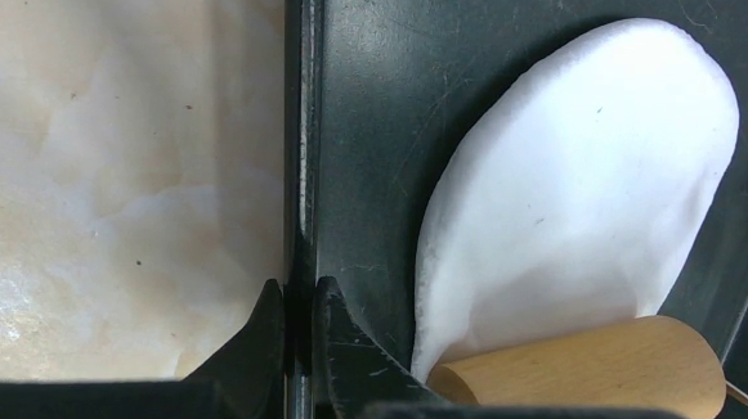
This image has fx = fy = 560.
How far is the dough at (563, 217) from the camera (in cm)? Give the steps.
Actual span ≈ 10.7 cm
Endpoints: (504, 346), (654, 21)
Apparent span = √((654 - 504)² + (346 - 21)²) = 358 px
Distance = focal length · actual span / apparent span = 560 · 10.7 / 358 = 16.7 cm
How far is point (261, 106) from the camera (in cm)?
13.3
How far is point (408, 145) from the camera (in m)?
0.151
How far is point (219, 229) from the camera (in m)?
0.142
